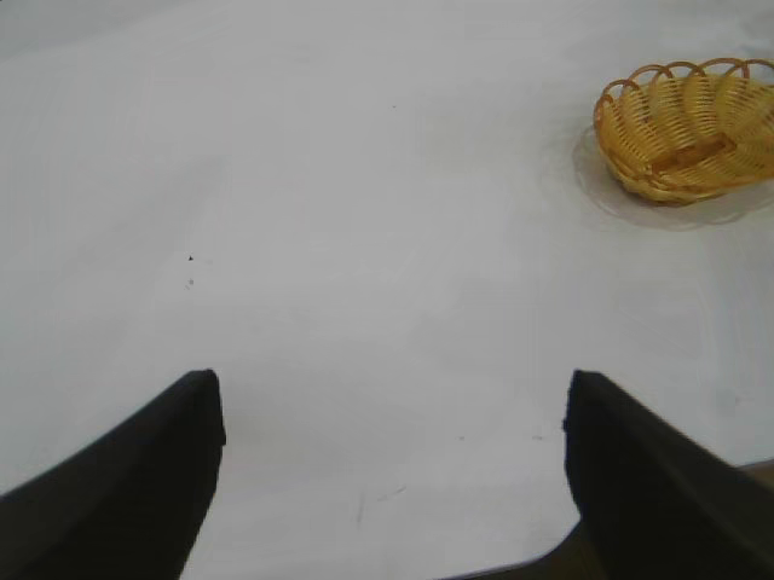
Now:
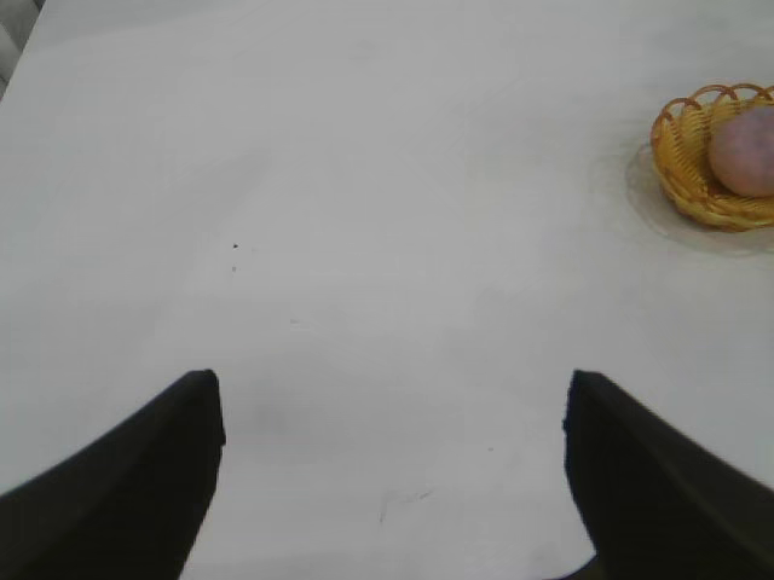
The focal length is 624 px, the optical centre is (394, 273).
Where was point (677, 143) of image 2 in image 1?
[619, 123]
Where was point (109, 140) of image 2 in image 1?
[49, 159]
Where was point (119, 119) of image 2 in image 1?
[58, 136]
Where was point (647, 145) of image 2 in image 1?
[591, 128]
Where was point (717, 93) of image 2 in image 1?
[654, 73]
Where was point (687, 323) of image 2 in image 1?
[641, 298]
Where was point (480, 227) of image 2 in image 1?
[435, 220]
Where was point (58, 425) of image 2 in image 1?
[18, 457]
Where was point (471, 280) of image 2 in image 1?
[430, 274]
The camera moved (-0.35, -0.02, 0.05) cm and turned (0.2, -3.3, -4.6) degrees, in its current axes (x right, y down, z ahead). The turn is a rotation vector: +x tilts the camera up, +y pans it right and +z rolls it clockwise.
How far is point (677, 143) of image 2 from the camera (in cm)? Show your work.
Same point in image 1: (619, 123)
Lens distortion: small
With the camera's turn undone = (619, 123) rotated by (-0.2, 3.3, 4.6) degrees = (672, 142)
Disparity in x = 672 − 677 = -5 px, too small to triangulate
Estimated depth ≈ 44.6 cm
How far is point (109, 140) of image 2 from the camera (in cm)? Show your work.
Same point in image 1: (49, 159)
Lens distortion: small
With the camera's turn undone = (49, 159) rotated by (-0.2, 3.3, 4.6) degrees = (104, 139)
Disparity in x = 104 − 109 = -5 px, too small to triangulate
Estimated depth ≈ 47.9 cm
